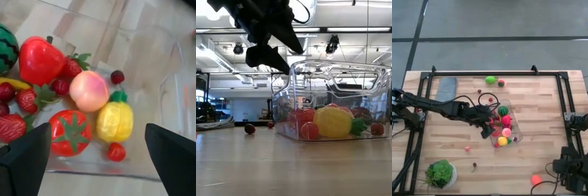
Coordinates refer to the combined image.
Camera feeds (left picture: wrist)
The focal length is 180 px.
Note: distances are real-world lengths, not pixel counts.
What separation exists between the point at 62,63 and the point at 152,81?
18.4 cm

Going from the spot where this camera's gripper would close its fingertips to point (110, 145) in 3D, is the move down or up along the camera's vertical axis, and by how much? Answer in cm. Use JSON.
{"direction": "down", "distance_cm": 4.5}

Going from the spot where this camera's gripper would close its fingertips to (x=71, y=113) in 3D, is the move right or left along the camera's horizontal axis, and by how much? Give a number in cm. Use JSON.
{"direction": "left", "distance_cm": 3.1}

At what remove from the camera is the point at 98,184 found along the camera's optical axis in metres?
0.234

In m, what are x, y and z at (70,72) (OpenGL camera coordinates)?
(-0.037, 0.034, -0.236)

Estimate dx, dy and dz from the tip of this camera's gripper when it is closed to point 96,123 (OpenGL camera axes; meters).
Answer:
(-0.004, -0.017, -0.143)

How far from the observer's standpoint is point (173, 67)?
1.200ft

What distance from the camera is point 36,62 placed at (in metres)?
0.196

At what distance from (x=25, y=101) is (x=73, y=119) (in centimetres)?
6.2

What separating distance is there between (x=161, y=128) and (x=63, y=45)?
0.223 metres

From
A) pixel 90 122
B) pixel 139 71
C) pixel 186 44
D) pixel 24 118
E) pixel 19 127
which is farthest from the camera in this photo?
pixel 186 44

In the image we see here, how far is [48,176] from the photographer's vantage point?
212mm

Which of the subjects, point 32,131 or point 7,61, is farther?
point 7,61

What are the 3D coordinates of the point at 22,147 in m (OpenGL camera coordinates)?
(-0.031, -0.020, -0.069)

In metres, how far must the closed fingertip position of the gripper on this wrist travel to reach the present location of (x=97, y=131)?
0.123

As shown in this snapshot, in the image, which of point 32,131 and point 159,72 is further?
point 159,72

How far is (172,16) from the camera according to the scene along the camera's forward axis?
1.369 feet

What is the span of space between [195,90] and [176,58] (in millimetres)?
76

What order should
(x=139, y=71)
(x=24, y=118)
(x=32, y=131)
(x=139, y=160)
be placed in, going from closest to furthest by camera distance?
1. (x=32, y=131)
2. (x=24, y=118)
3. (x=139, y=160)
4. (x=139, y=71)

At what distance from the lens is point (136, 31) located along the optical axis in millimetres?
355

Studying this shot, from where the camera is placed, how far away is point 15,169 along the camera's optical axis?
2.31 inches

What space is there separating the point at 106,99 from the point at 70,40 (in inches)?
4.82

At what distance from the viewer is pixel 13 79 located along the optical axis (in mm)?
218

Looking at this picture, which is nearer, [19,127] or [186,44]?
[19,127]

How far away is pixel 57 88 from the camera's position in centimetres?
22.8

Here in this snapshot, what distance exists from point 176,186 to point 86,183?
0.566 ft

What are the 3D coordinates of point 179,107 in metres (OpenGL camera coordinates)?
(0.150, -0.017, -0.340)
